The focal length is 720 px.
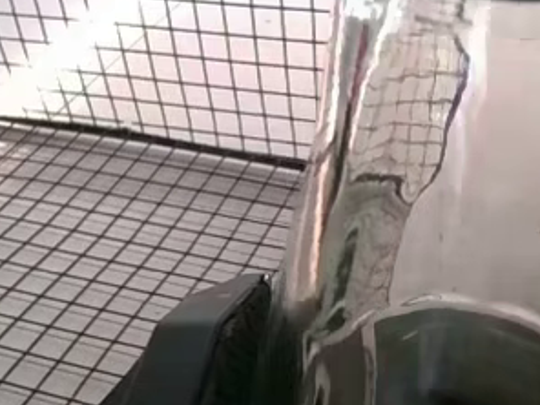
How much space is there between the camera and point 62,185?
13.24 inches

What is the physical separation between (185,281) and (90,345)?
4.1cm

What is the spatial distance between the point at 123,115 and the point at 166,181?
0.07 meters

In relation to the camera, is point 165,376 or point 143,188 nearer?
point 165,376

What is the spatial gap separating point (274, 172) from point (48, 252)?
10.0 centimetres

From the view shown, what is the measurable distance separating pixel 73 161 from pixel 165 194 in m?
0.06

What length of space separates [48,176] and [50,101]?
0.240 feet

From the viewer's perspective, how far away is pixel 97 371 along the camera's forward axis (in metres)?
0.24

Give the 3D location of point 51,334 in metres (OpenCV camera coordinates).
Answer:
(-0.073, 0.045, 0.256)

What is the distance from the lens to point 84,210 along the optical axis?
1.044 ft

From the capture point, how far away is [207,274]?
0.905 ft

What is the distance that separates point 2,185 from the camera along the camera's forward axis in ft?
1.12

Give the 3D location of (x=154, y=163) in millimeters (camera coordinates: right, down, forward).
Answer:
(-52, -18, 345)

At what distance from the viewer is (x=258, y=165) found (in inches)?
13.24

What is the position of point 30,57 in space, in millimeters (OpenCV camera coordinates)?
(-137, -84, 447)

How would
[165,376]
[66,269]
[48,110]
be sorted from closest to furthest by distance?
[165,376] → [66,269] → [48,110]

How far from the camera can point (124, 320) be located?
259 millimetres

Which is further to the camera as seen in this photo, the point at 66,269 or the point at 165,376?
the point at 66,269

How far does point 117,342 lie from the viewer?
0.25 meters

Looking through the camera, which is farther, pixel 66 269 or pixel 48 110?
pixel 48 110

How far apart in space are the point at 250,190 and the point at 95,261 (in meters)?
0.07

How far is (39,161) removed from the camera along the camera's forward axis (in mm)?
355

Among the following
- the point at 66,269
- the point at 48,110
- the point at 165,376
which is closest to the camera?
the point at 165,376
